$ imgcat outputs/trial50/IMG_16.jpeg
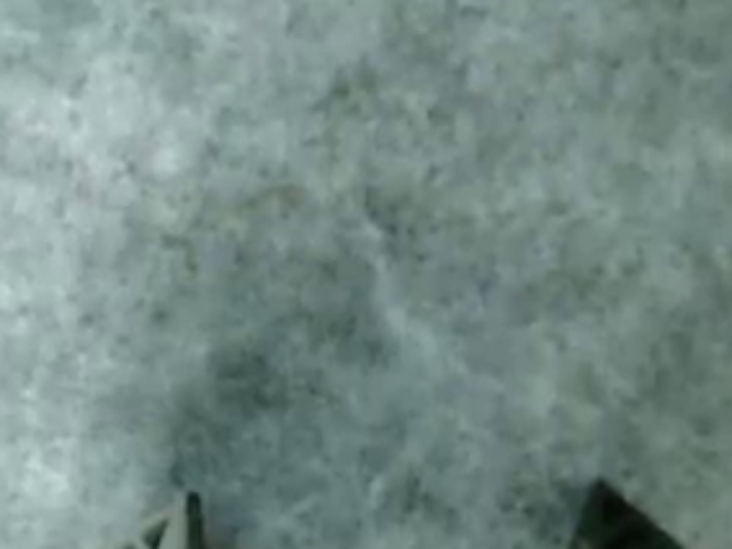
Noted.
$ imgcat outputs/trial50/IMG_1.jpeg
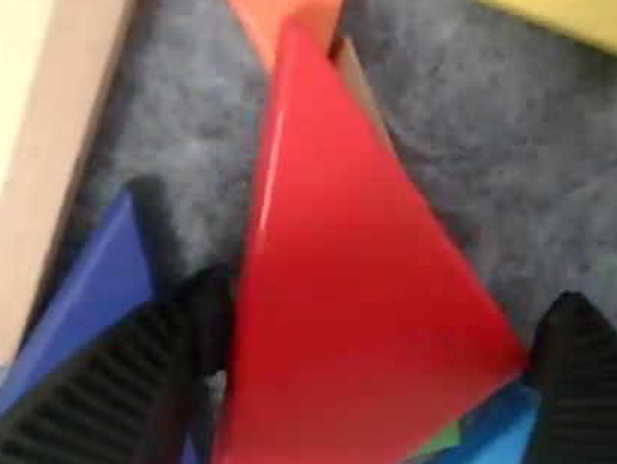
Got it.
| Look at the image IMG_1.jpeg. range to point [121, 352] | 9.9 centimetres |
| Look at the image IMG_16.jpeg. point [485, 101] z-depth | 10.2 centimetres |
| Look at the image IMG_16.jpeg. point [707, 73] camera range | 10.3 centimetres |
